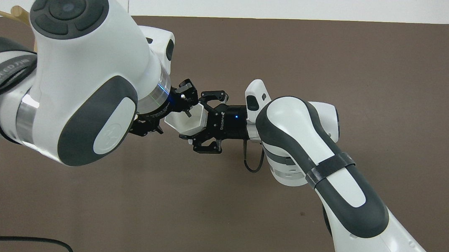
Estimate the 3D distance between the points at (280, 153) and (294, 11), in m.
0.62
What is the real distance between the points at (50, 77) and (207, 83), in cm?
62.9
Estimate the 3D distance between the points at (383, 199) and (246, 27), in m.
0.67
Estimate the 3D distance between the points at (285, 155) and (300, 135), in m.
0.06
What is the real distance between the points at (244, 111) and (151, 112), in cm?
20.7
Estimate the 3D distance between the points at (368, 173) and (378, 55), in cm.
36.4
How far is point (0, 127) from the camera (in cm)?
28.5
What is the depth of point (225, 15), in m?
0.89
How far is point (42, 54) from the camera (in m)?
0.26
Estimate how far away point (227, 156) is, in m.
0.85
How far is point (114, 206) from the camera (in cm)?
83.1
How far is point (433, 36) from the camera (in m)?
0.88
